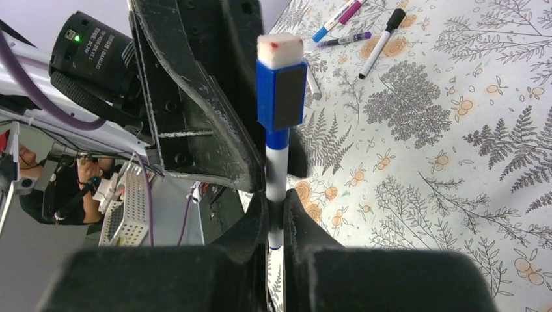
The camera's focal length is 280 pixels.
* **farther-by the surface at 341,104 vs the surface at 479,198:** 175 millimetres
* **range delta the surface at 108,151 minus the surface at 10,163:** 176 millimetres
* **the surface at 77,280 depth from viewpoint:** 32 millimetres
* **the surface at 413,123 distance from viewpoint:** 313 millimetres
